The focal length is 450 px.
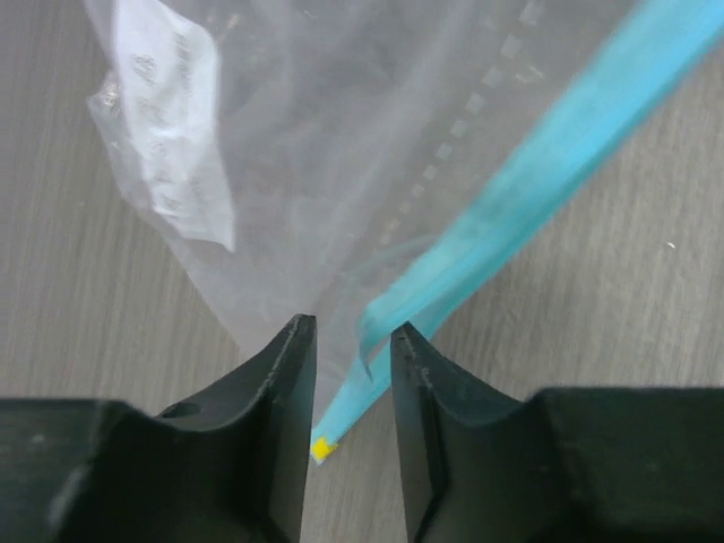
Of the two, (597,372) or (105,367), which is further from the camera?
(105,367)

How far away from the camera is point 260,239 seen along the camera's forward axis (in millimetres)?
268

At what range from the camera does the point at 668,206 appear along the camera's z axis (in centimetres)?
18.9

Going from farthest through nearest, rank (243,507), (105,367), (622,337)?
(105,367) > (622,337) > (243,507)

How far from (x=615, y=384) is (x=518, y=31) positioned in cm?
17.2

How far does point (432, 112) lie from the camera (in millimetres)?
230

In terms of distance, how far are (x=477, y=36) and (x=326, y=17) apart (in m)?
0.092

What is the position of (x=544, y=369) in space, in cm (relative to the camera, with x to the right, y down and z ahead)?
(8.4, 4.4, 20.4)

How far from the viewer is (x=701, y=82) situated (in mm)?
187

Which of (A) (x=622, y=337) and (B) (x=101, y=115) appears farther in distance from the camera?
(B) (x=101, y=115)

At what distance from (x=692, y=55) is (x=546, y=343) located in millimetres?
138

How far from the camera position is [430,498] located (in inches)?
2.58

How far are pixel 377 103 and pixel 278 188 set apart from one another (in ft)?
0.246

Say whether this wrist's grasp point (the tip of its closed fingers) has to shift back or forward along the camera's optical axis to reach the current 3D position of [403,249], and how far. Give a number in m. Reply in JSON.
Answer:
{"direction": "forward", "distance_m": 0.084}

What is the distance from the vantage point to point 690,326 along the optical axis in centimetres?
18.3

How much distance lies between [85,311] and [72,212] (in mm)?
78

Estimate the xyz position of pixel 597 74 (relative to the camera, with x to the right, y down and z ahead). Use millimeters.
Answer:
(107, -92, 201)

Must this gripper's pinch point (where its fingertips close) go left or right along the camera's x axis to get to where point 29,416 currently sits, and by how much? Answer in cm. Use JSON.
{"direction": "left", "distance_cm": 2.2}

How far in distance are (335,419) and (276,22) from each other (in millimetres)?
238

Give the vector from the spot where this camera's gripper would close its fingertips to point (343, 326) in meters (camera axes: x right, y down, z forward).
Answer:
(-0.007, 0.010, 0.093)

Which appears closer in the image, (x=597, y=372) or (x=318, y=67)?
(x=597, y=372)

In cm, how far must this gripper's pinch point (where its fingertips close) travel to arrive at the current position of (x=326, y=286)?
10.1

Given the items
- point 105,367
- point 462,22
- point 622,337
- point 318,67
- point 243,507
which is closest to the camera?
point 243,507

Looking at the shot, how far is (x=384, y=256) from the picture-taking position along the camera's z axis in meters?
0.237

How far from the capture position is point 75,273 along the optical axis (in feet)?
1.086

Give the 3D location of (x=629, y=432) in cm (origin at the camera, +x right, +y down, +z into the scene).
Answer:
(2.0, 1.2, 3.2)

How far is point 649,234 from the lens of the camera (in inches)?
7.51
